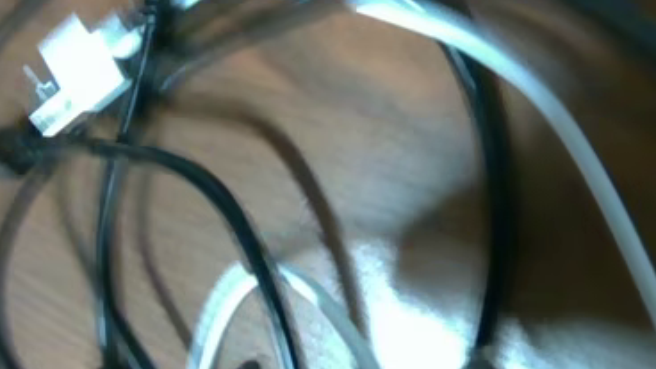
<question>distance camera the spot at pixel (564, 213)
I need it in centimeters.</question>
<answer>10 centimeters.</answer>
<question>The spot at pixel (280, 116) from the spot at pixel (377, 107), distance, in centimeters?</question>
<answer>2 centimeters.</answer>
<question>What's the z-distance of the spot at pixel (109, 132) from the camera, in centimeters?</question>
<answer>15 centimeters.</answer>
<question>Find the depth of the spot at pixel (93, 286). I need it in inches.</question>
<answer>6 inches.</answer>
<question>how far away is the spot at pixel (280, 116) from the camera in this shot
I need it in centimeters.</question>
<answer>12 centimeters.</answer>
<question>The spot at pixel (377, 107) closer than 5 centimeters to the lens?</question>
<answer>No.</answer>
